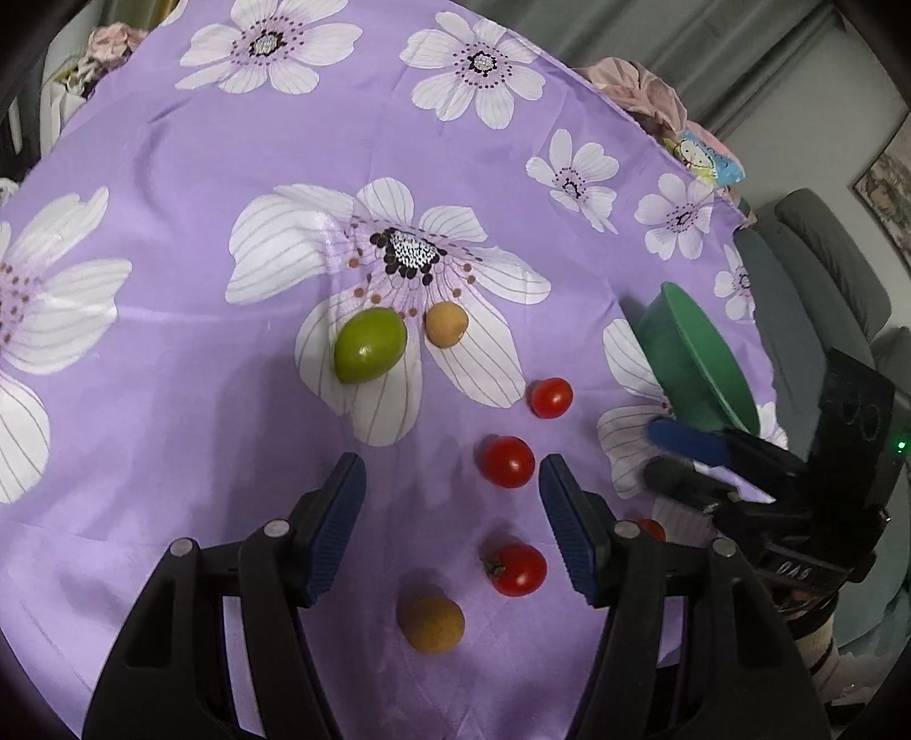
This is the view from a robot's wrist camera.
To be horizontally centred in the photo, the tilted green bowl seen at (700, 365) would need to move left.
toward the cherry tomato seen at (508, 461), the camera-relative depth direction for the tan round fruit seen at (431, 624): farther
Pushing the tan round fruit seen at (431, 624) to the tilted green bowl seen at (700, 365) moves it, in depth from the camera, farther
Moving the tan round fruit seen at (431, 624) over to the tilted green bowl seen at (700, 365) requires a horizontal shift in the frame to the right.
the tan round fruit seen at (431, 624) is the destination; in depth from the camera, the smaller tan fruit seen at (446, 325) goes closer
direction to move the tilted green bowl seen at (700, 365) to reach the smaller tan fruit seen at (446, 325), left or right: left
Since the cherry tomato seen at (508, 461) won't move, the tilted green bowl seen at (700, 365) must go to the left in the image to meet it.
